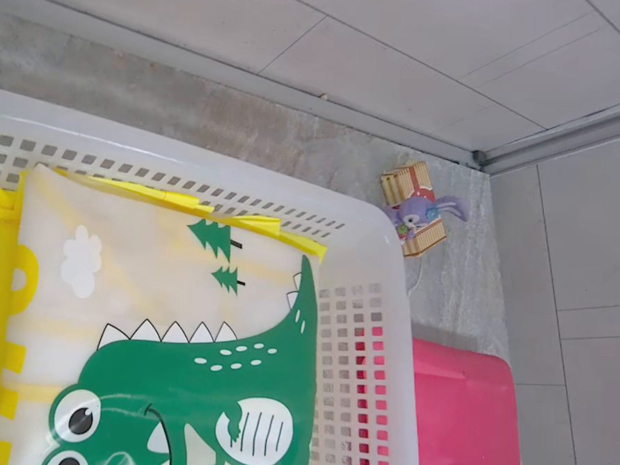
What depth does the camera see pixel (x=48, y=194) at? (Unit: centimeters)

20.3

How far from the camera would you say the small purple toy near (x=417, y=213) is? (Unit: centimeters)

59.0

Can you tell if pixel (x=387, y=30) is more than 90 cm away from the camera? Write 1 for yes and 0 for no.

0

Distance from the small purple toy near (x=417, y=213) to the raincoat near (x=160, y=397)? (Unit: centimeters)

41.9

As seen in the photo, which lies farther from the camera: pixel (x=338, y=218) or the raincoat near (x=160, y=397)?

pixel (x=338, y=218)

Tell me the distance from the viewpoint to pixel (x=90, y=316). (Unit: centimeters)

20.5

